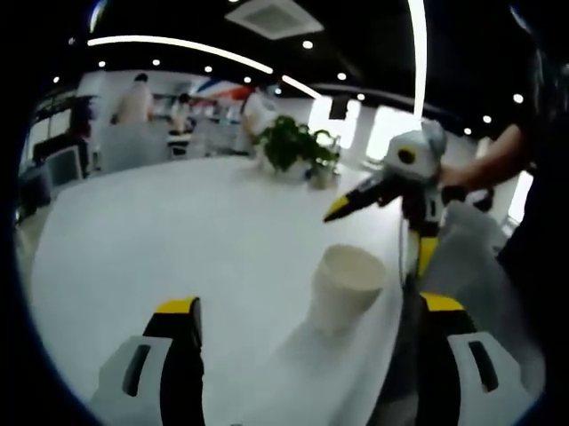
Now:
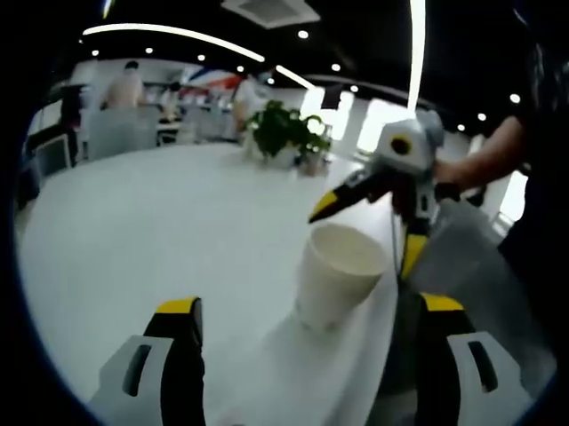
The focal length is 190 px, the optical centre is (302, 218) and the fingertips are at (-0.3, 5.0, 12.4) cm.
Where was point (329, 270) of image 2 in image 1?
[338, 284]
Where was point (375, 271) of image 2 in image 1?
[376, 282]
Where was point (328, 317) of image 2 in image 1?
[336, 324]
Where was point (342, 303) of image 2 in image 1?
[348, 312]
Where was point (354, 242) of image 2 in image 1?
[360, 258]
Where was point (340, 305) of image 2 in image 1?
[347, 314]
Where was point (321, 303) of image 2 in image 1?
[331, 311]
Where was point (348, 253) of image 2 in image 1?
[355, 267]
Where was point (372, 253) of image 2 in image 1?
[375, 267]
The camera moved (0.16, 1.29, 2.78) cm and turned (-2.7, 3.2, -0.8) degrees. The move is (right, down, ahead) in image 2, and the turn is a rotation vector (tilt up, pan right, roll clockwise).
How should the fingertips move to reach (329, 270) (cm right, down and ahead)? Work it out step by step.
Match in image 1: (338, 284)
Lens distortion: small
With the camera's turn undone = (338, 284) rotated by (2.7, -3.2, 0.8) degrees = (326, 274)
Parallax in y = 274 - 270 = 4 px, too small to triangulate
Depth by eye ≈ 13.3 cm
Right of the camera ≈ 1.9 cm
Down from the camera ≈ 3.8 cm
Offset = (right, down, depth) - fingertips = (1.9, 3.8, 13.3) - (-0.3, 5.0, 12.4) = (2.2, -1.2, 0.9) cm
Between the fingers? maybe
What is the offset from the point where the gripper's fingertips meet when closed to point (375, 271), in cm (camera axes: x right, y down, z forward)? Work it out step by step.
Match in image 1: (376, 282)
Lens distortion: too large to triangulate
Depth by eye ≈ 14.7 cm
Right of the camera ≈ 6.1 cm
Down from the camera ≈ 4.5 cm
Offset = (right, down, depth) - fingertips = (6.1, 4.5, 14.7) - (-0.3, 5.0, 12.4) = (6.4, -0.5, 2.3) cm
Between the fingers? no
